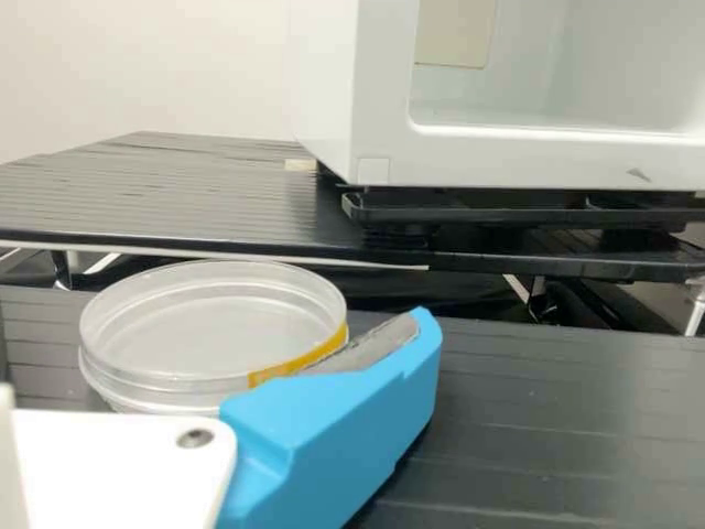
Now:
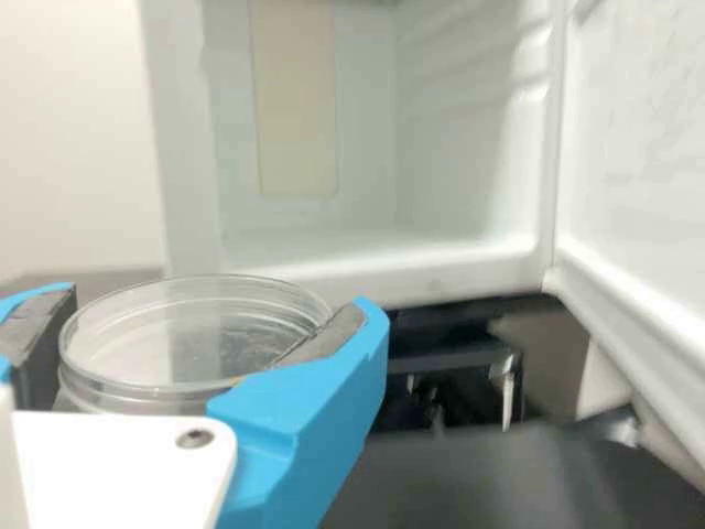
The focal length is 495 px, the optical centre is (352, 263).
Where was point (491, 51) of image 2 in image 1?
out of view
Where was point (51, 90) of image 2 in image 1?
out of view
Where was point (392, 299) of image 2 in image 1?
[587, 178]
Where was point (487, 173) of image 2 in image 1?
[702, 49]
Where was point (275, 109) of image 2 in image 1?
out of view
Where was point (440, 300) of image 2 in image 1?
[639, 188]
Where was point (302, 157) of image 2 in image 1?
[457, 15]
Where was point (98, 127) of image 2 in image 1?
out of view
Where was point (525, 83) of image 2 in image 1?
out of view
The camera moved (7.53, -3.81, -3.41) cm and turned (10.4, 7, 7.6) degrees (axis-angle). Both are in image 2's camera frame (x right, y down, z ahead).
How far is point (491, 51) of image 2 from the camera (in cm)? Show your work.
Same point in image 1: out of view, so can't triangulate
Depth by eye ≈ 45.7 cm
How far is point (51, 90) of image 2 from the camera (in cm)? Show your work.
Same point in image 1: out of view, so can't triangulate
Depth by eye ≈ 74.5 cm
